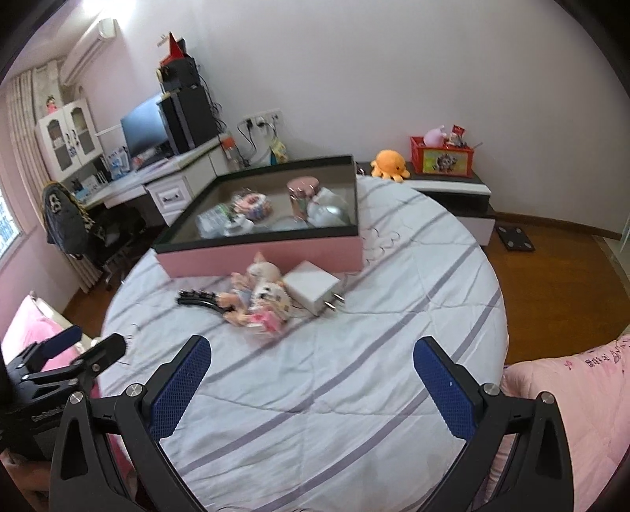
Looking through the camera, the red box at (447, 160) is about 101.4 cm away.
In reality, the white plug-in charger at (315, 288) is 5.5 cm wide.
The pink box at (187, 255) sits 28.7 cm from the camera.
